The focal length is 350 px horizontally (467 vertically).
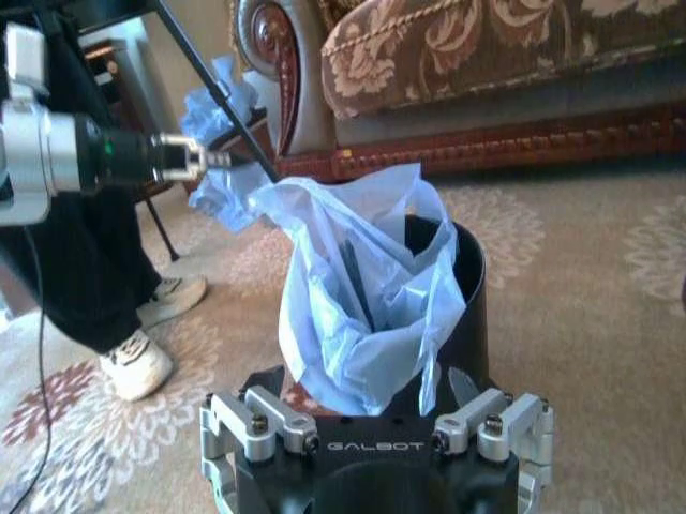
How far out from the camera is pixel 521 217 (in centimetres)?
93.5

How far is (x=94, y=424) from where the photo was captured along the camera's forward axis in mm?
789

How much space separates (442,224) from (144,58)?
2834mm

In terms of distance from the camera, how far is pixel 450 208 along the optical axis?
3.510 feet

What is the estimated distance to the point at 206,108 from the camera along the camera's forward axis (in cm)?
162.1

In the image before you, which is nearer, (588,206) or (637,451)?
(637,451)

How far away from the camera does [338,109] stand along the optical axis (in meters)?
1.05

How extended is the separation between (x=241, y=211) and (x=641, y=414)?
1.34 meters

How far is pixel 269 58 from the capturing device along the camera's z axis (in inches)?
45.06

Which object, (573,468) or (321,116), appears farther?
(321,116)

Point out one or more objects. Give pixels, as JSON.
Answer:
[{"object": "bin", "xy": [467, 291]}]

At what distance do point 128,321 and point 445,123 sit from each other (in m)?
0.94

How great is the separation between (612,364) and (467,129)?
600 millimetres

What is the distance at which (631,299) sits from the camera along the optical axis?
0.66 metres

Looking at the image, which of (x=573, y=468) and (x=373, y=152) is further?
(x=373, y=152)

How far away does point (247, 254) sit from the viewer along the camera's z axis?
1213 millimetres

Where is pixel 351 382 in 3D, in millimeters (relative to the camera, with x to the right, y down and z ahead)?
(5, 94, 371)

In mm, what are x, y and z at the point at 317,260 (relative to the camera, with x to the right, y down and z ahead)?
(-36, -4, 445)
